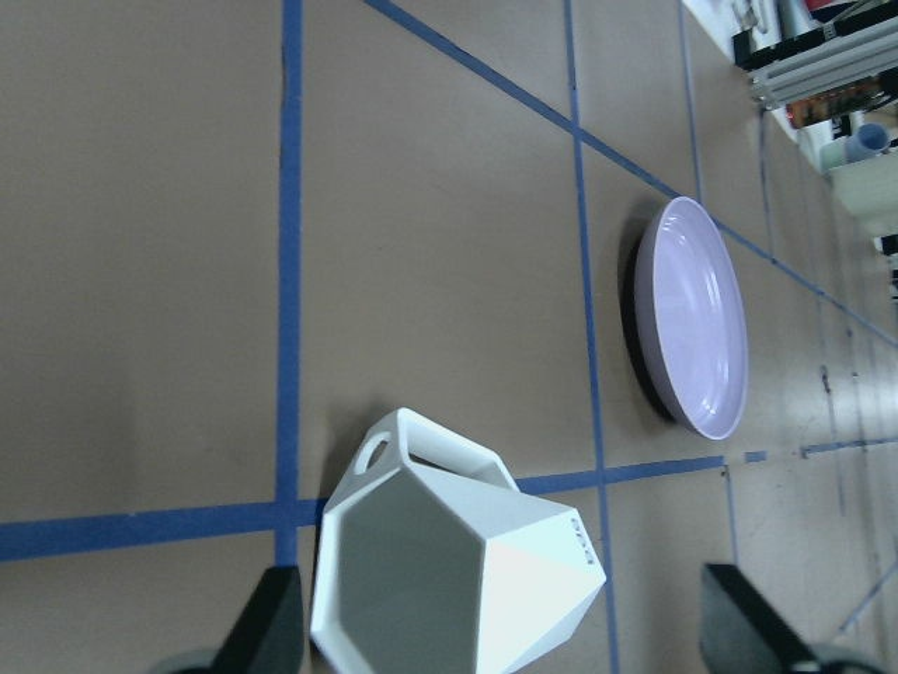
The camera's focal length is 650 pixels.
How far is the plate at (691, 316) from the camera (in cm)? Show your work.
True span ≈ 19.1 cm
Edges: (675, 198), (705, 436)
Span in the image = sqrt((705 - 675)^2 + (436 - 198)^2) = 240 px
Distance = focal length * true span / span in the image = 650 * 19.1 / 240 = 51.7 cm
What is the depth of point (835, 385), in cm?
101.2
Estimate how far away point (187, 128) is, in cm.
23.1
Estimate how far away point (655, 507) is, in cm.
47.4
